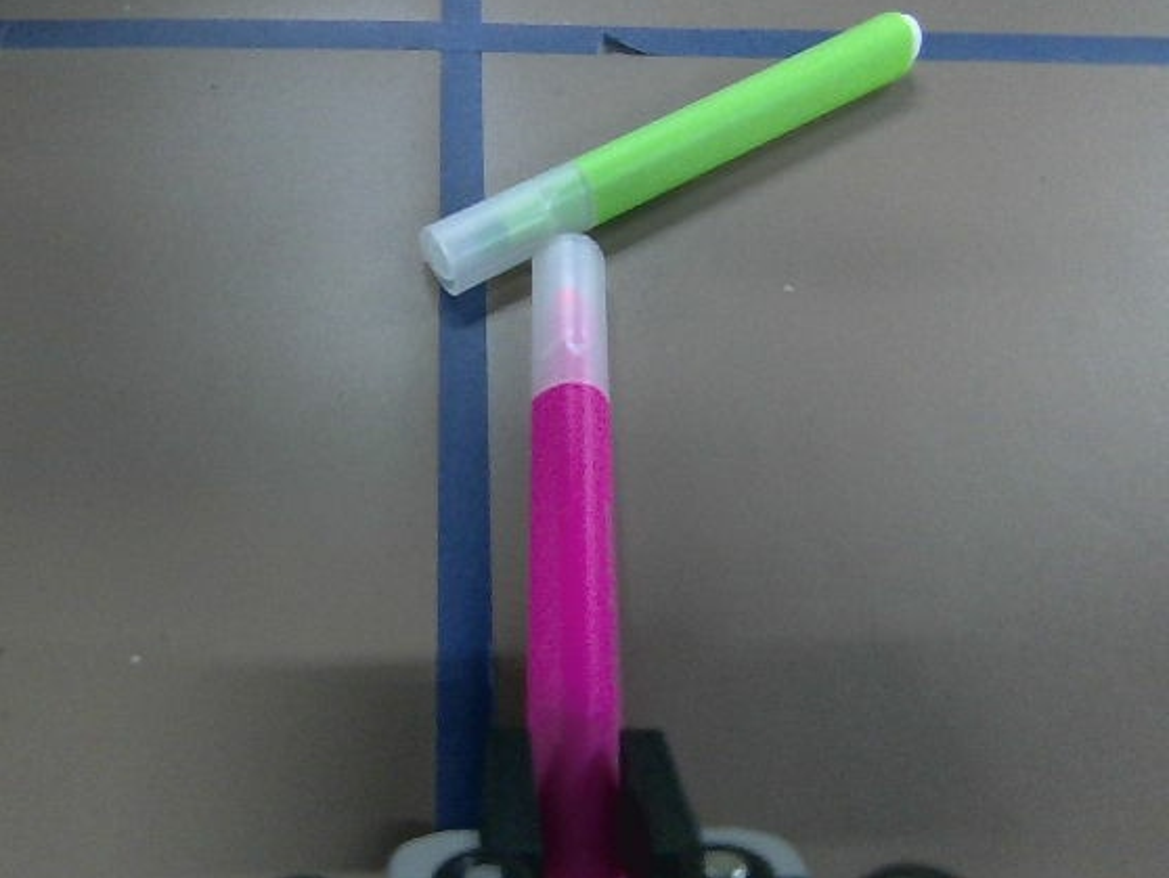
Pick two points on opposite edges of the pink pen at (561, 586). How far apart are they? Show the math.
Actual size ≈ 1.5 cm
Edge pixels: (531, 588), (615, 584)
Apparent size = √((615 - 531)² + (588 - 584)²) = 84 px
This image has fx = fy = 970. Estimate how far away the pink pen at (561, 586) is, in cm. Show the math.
Depth = focal length · actual size / apparent size = 970 · 1.5 / 84 = 17.3 cm
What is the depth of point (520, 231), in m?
0.203
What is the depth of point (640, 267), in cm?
21.4
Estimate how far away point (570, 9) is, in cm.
25.1
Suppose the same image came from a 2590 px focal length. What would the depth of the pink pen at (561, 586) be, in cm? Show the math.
Depth = focal length · actual size / apparent size = 2590 · 1.5 / 84 = 46.2 cm
